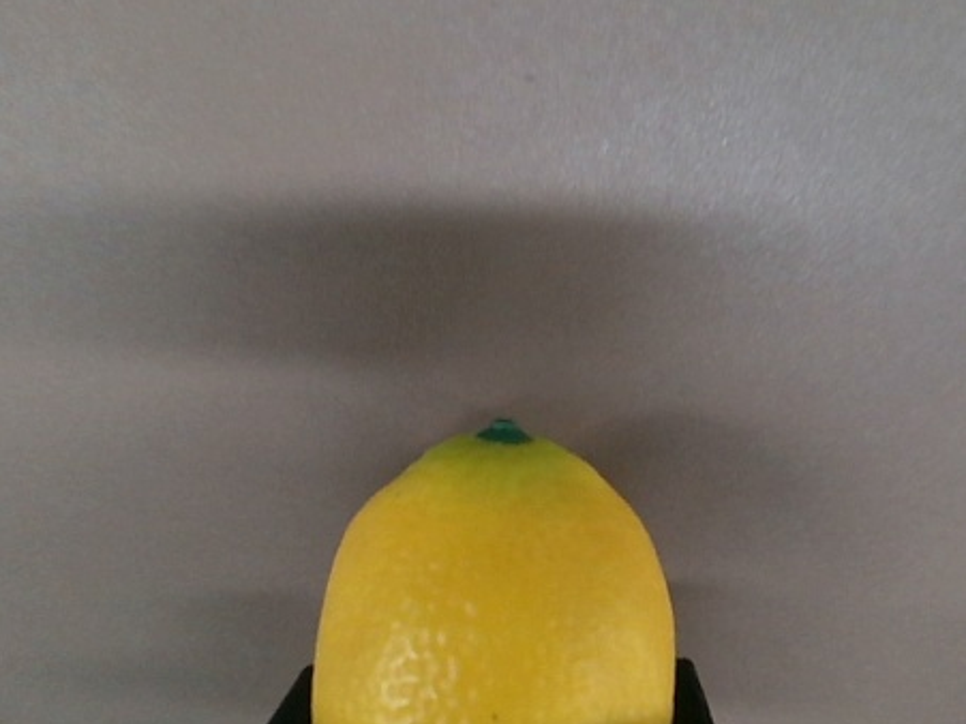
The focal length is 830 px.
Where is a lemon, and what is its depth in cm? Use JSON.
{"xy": [495, 667], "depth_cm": 11.3}
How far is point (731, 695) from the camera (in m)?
0.187
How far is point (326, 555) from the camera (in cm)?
18.4
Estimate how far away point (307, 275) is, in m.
0.171
